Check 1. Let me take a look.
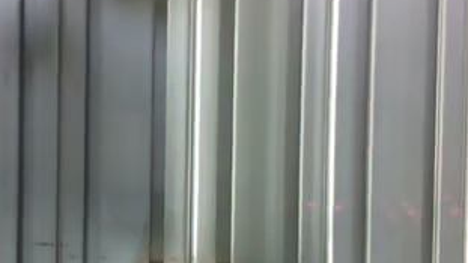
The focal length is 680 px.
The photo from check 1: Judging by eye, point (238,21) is 405 millimetres from the camera.
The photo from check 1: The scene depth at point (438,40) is 416 millimetres.
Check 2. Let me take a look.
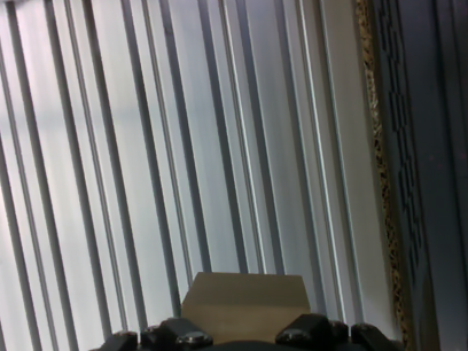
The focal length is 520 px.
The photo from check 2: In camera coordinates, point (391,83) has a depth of 398 millimetres.
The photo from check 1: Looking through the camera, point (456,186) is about 417 millimetres away.
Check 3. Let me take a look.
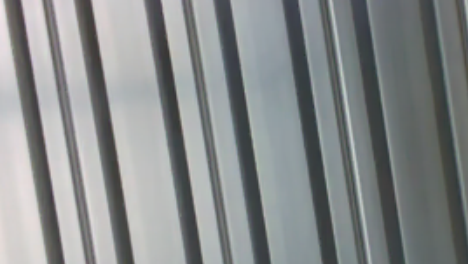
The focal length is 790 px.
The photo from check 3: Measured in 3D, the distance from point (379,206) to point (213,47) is 135 millimetres.
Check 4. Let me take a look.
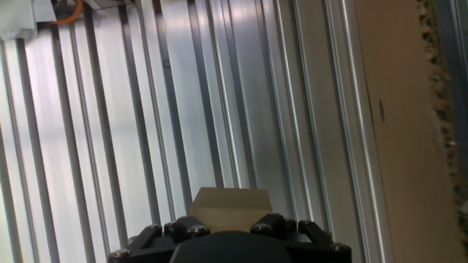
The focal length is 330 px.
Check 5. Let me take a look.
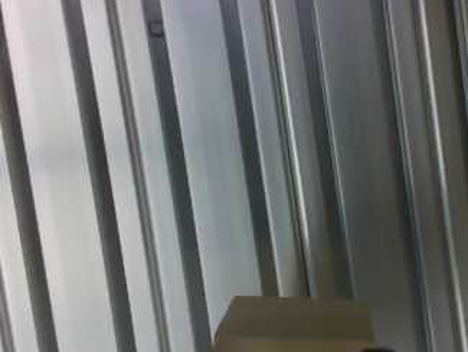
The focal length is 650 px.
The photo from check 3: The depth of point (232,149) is 471 millimetres.
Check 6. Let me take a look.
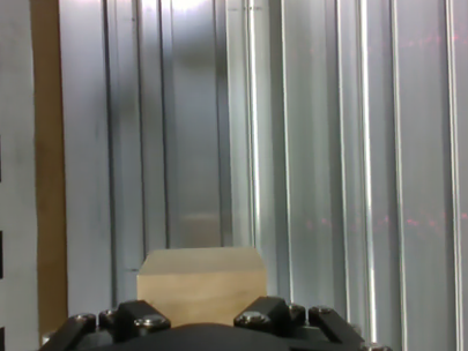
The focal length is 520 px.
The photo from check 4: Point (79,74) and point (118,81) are 44 millimetres apart.
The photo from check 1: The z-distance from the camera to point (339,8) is 410 millimetres.
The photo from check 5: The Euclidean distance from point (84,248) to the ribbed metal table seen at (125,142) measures 60 millimetres.
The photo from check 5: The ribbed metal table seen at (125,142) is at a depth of 348 millimetres.
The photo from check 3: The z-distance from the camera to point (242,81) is 469 millimetres.
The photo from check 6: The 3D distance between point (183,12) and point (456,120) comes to 209 millimetres.
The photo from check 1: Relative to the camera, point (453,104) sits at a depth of 416 millimetres.
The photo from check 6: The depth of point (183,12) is 371 millimetres.
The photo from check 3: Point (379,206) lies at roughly 459 millimetres from the camera.
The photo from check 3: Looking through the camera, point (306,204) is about 466 millimetres away.
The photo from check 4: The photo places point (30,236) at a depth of 377 millimetres.
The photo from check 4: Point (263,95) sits 394 millimetres from the camera.
